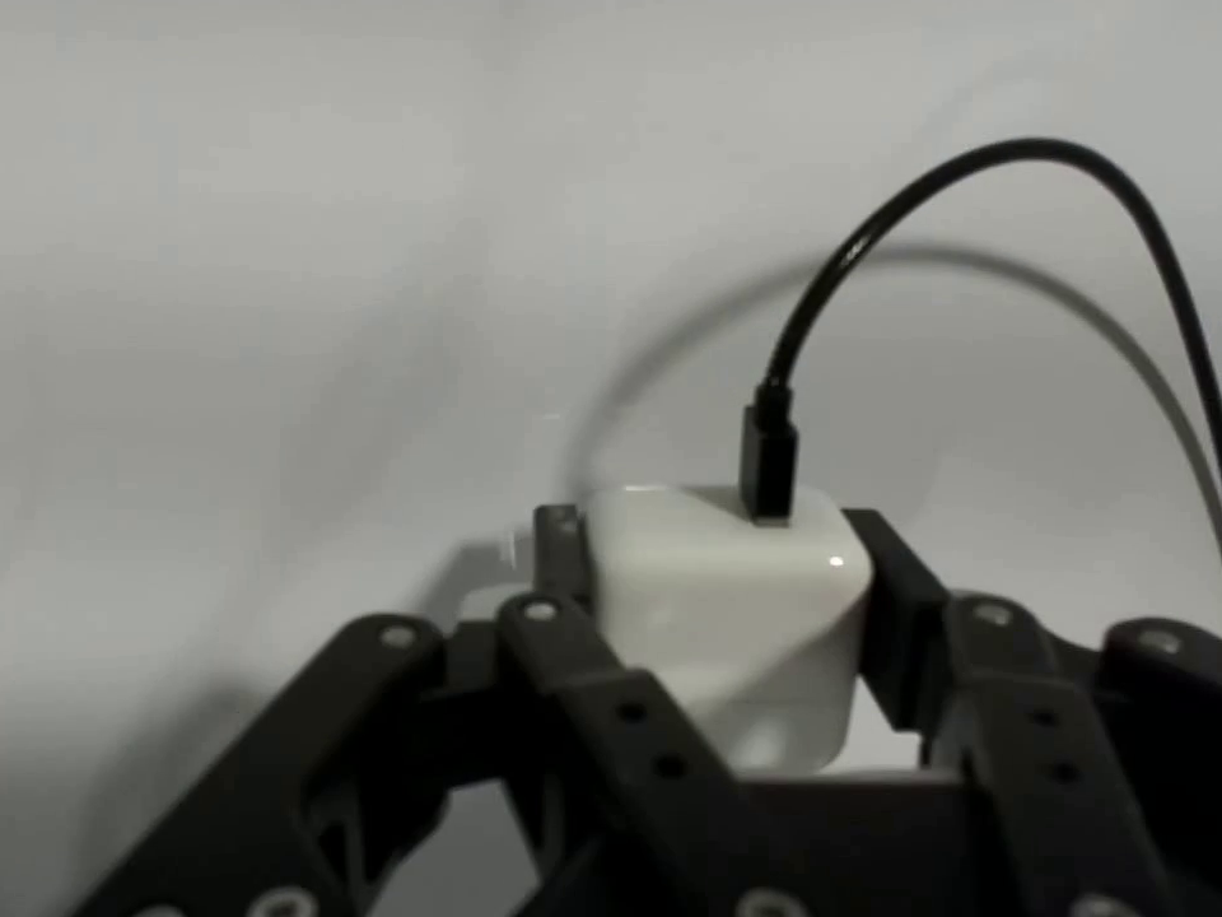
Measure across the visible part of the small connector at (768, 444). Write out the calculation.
Actual size ≈ 2.2 cm
Endpoints: (764, 524), (772, 386)
Size in pixels = √((772 - 764)² + (524 - 386)²) = 138 px
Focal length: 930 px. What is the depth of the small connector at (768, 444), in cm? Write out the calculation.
Distance from the camera = focal length · actual size / size in pixels = 930 · 2.2 / 138 = 14.8 cm
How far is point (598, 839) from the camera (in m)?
0.088
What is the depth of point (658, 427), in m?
0.196
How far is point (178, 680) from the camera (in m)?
0.184
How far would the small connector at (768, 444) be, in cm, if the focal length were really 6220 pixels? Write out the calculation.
Distance from the camera = focal length · actual size / size in pixels = 6220 · 2.2 / 138 = 99.2 cm
